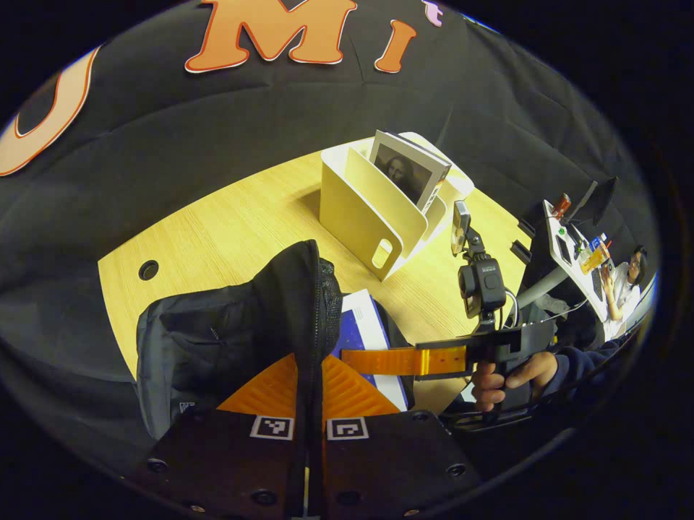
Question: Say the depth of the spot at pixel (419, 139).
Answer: 516 millimeters

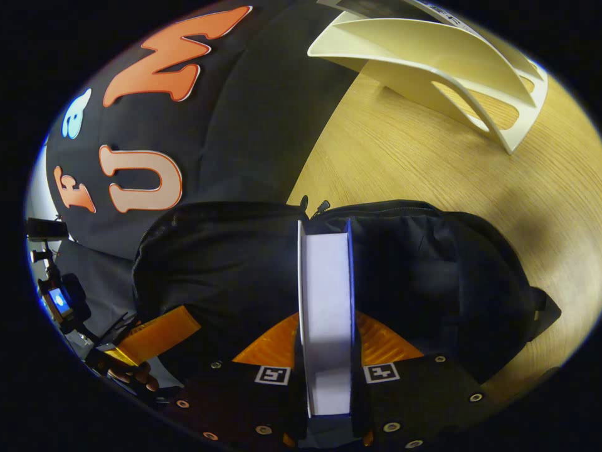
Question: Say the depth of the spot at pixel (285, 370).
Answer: 62 millimeters

